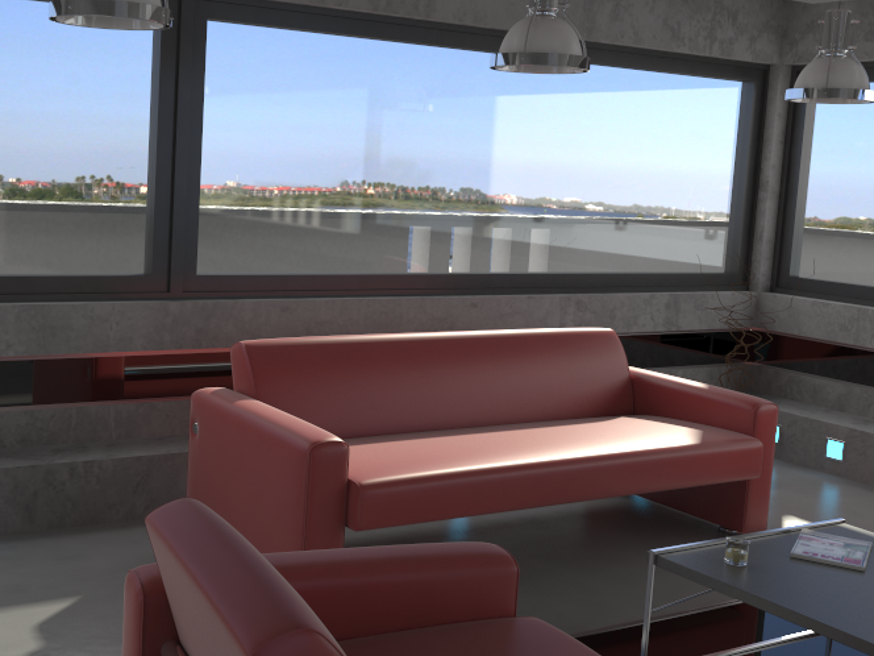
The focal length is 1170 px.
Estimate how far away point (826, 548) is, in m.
4.04
